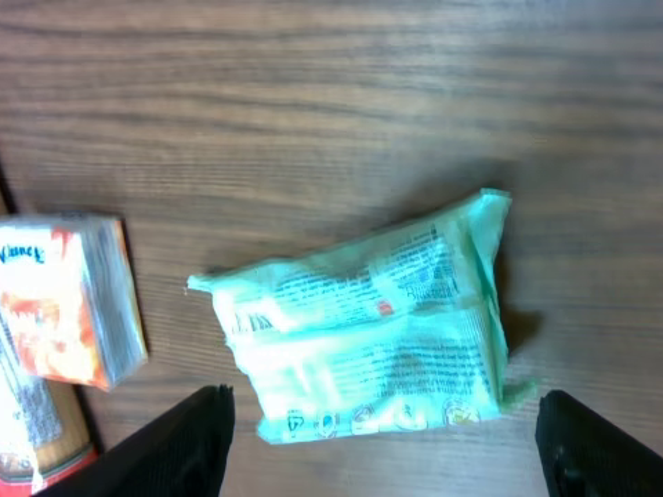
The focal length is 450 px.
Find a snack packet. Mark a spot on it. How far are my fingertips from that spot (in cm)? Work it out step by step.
Where the fingertips would meet: pixel (386, 411), depth ≈ 9.5 cm
Snack packet: pixel (54, 257), depth ≈ 17.7 cm
Ahead = object depth − fingertip depth = 17.7 − 9.5 = 8.2 cm
Right of the fingertips ≈ -13.3 cm
Down from the fingertips ≈ -3.1 cm
Total distance = √(ahead² + right² + down²) = √(8.2² + (-13.3)² + (-3.1)²) = 15.9 cm
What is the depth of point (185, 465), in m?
0.076
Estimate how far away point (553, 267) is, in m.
0.156
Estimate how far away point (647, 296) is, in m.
0.152
